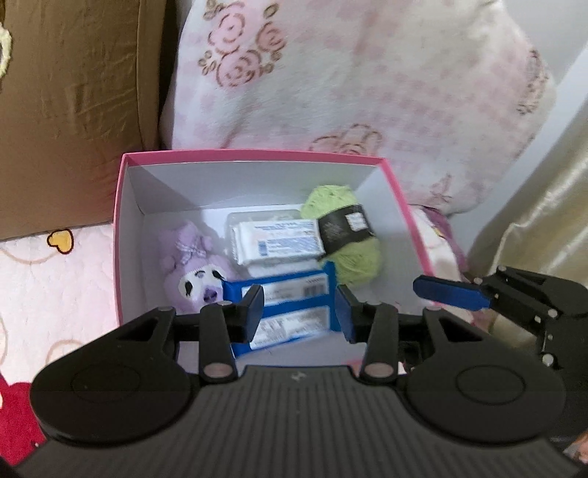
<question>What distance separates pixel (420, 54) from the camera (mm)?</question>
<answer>Depth: 212 millimetres.</answer>
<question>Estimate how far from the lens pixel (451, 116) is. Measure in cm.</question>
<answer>The depth is 28.7 centimetres.</answer>
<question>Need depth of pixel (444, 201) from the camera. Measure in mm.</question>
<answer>Roughly 427 millimetres from the viewpoint.</answer>
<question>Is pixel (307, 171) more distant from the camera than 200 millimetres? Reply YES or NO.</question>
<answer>YES</answer>
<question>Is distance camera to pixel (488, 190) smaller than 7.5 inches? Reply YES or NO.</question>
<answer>NO</answer>
